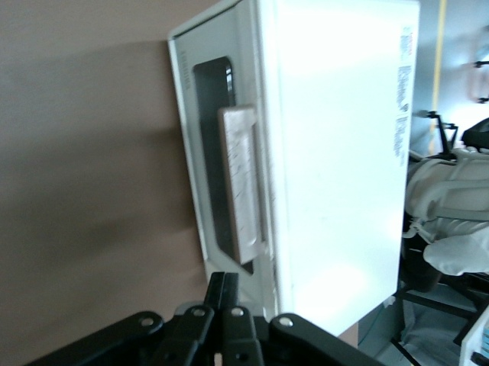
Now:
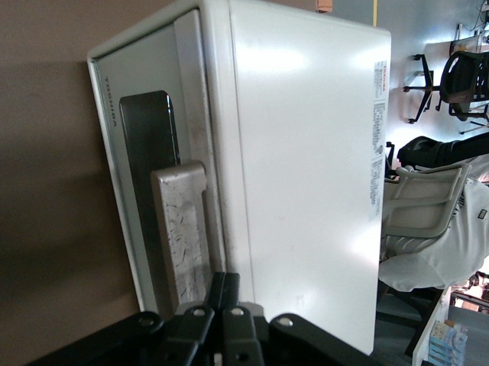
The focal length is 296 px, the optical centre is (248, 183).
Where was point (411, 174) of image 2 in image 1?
[471, 155]
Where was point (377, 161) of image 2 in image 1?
[402, 117]
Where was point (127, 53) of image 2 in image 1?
[200, 31]
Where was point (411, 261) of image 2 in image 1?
[462, 243]
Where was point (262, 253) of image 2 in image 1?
[294, 174]
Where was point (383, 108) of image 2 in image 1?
[408, 70]
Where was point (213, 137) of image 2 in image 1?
[261, 85]
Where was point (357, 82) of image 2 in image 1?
[381, 47]
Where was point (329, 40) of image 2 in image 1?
[355, 12]
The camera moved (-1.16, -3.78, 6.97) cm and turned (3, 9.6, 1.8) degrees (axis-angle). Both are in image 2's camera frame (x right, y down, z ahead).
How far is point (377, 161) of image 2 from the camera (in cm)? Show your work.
In image 1: (402, 117)
Lens distortion: small
Without the rotation = (402, 117) rotated by (-3, -9.6, -1.8) degrees = (341, 133)
Disparity in x = 341 - 377 = -36 px
Pixels from centre = 341 - 248 = 93 px
Depth = (focal length × move right - pixels from centre × move ahead) / disparity = (296 × (-1.16) - 93 × 6.97) / (-36) = (-343.36 - 648.21) / (-36) = -991.57 / (-36) = 27.5 cm
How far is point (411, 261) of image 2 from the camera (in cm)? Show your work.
In image 1: (462, 243)
Lens distortion: small
Without the rotation = (462, 243) rotated by (-3, -9.6, -1.8) degrees = (398, 247)
Disparity in y = 247 - 261 = -14 px
Pixels from centre = 247 - 183 = 64 px
Depth = (focal length × move down - pixels from centre × move ahead) / disparity = (296 × (-3.78) - 64 × 6.97) / (-14) = (-1118.88 - 446.08) / (-14) = -1564.96 / (-14) = 111.8 cm
